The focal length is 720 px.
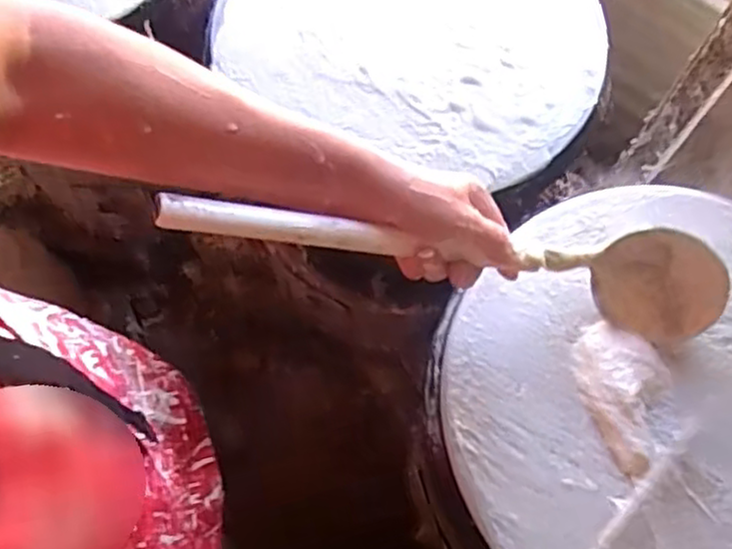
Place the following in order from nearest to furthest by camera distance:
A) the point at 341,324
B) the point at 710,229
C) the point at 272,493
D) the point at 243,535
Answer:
the point at 710,229 < the point at 341,324 < the point at 243,535 < the point at 272,493

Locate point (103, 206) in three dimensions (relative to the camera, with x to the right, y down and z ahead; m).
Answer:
(-0.376, -0.098, 1.024)

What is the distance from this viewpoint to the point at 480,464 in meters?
0.54

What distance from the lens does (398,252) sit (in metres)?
0.47

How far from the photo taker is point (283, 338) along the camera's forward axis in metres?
1.49

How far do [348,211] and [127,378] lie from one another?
36.5cm

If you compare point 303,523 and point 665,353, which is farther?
point 303,523

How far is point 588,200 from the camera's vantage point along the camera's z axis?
627mm

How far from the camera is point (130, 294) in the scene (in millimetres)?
1414

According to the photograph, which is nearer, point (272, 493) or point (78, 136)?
point (78, 136)

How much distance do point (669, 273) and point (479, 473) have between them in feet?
0.70

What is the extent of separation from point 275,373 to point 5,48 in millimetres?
1179

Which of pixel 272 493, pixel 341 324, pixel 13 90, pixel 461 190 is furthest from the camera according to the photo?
pixel 272 493

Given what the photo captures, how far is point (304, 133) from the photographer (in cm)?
41.6

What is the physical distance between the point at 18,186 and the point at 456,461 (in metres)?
0.98

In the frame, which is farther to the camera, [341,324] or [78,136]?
[341,324]

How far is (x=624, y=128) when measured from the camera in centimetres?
140.5

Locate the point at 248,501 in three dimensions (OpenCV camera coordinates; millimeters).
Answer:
(-210, 404, 1274)

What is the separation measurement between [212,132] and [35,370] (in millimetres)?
211

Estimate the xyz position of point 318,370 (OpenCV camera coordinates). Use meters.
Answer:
(-0.099, 0.199, 1.481)

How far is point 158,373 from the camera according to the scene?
790 millimetres

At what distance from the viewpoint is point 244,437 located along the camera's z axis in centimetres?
137.7

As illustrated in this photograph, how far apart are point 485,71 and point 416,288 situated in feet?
0.86
